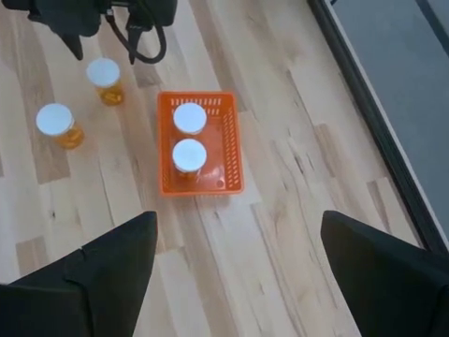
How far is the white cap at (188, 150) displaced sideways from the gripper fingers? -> It comes to 4.2cm left.
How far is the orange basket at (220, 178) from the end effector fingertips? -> approx 35.8cm
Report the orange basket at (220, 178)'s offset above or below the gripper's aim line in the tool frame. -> It's 12.1cm down in the gripper's frame.
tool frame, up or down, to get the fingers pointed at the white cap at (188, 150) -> Move the gripper down.
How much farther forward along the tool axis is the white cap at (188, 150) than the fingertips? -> About 29.2cm along the axis.
